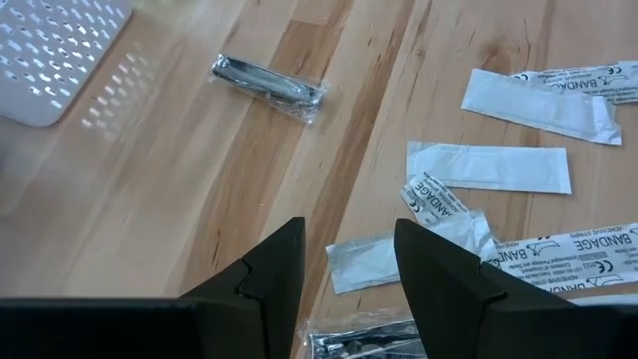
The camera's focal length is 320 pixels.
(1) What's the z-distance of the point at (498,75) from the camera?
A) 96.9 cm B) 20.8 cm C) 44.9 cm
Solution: B)
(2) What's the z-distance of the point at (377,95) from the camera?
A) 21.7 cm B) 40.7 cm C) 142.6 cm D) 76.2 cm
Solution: A)
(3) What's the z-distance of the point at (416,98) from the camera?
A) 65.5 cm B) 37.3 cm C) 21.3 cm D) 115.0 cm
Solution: C)
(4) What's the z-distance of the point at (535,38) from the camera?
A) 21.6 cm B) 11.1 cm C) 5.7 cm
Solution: A)
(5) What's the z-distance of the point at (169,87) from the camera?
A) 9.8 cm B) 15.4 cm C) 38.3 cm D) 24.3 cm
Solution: D)
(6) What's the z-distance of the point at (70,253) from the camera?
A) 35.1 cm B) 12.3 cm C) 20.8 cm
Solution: C)
